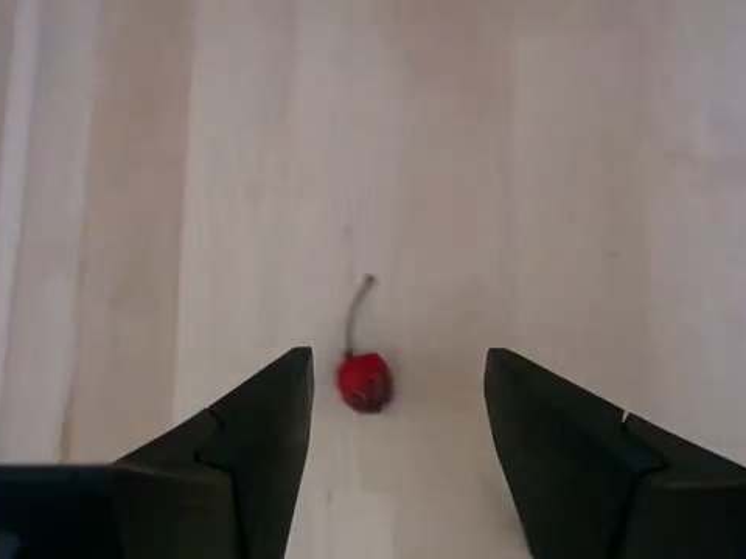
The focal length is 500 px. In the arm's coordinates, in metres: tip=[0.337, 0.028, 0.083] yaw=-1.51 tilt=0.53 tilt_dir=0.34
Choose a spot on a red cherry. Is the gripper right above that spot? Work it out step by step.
Red cherry: at (364, 381)
Where the gripper would land: (421, 368)
Gap right in the picture: about -0.020 m
Gap up in the picture: about -0.004 m
Picture right, in the arm's axes = (cos(yaw), sin(yaw)) = (cos(-1.51), sin(-1.51)) = (0.061, -0.998)
Picture up, in the arm's axes = (-sin(yaw), cos(yaw)) = (0.998, 0.061)
Move = gap right * picture right + gap up * picture up = -0.020 * (0.061, -0.998) + (-0.004) * (0.998, 0.061) = (-0.005, 0.020) m
New position = tip + move = (0.337, 0.028) + (-0.005, 0.020) = (0.332, 0.048) m
Distance to move = sqrt((-0.005)^2 + 0.020^2) = 0.021 m
Lined up (within 0.02 m)? 0.021 >= 0.02, so no
